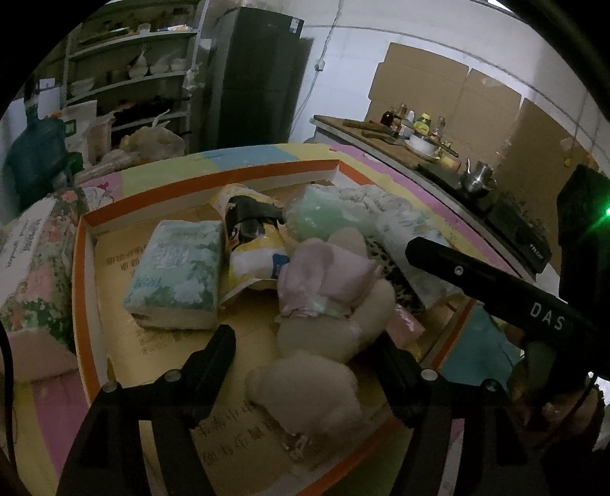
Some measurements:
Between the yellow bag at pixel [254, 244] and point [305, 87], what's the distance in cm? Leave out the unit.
205.2
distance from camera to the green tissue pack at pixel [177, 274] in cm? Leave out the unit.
11.1
